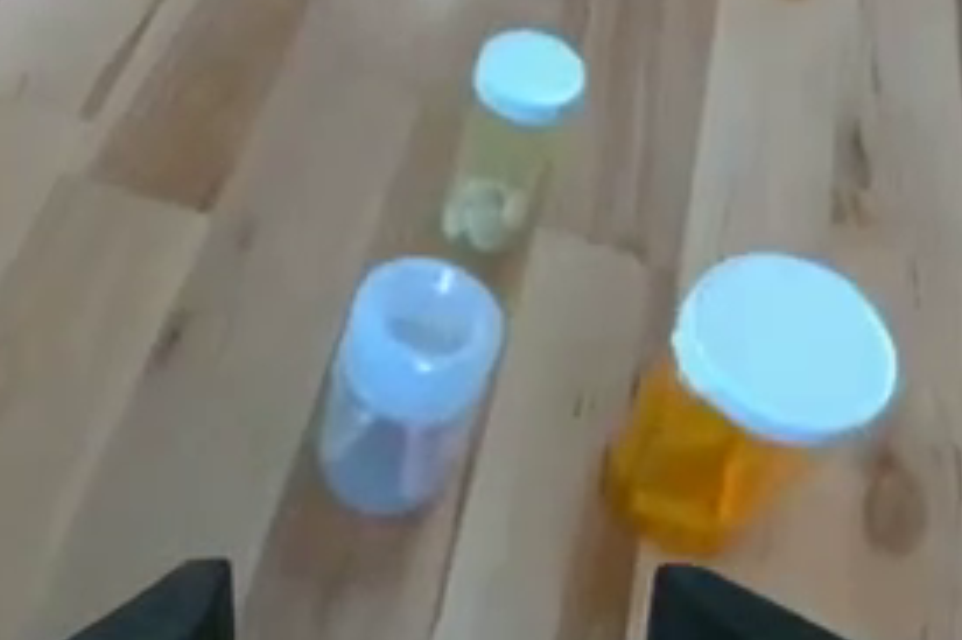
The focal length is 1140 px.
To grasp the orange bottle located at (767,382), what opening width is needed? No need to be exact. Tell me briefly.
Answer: Approximately 41 millimetres.
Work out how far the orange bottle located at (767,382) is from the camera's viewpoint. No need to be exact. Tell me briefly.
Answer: Looks like 227 millimetres.
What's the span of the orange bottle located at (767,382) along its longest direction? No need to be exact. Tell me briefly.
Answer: It's about 76 millimetres long.
